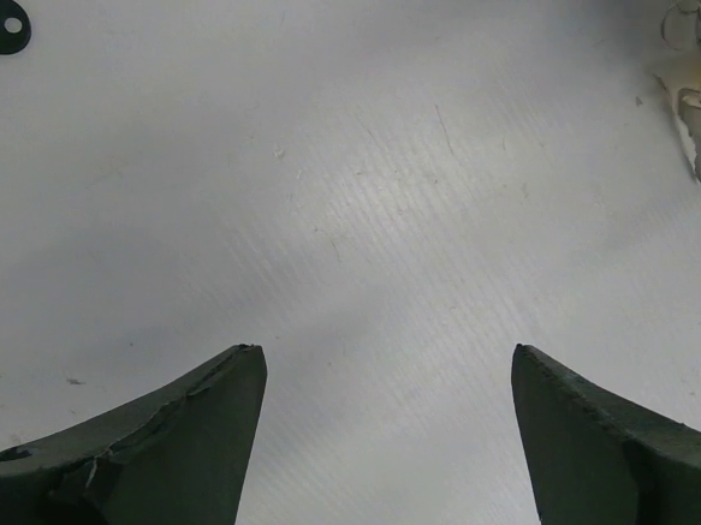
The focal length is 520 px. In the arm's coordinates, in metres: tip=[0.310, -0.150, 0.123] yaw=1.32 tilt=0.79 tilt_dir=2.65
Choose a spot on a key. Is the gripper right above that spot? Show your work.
Key: pixel (693, 99)
Going straight down, the gripper lands at: (339, 307)
Gap right in the picture: about 0.191 m
Gap up in the picture: about 0.107 m
Picture right, in the arm's axes = (cos(yaw), sin(yaw)) = (cos(1.32), sin(1.32)) = (0.248, 0.969)
Picture up, in the arm's axes = (-sin(yaw), cos(yaw)) = (-0.969, 0.248)
Move = gap right * picture right + gap up * picture up = 0.191 * (0.248, 0.969) + 0.107 * (-0.969, 0.248) = (-0.056, 0.212) m
Goal = tip + move = (0.310, -0.150) + (-0.056, 0.212) = (0.254, 0.062) m
Distance to move = sqrt((-0.056)^2 + 0.212^2) = 0.219 m
Lined up (within 0.02 m)? 0.219 >= 0.02, so no
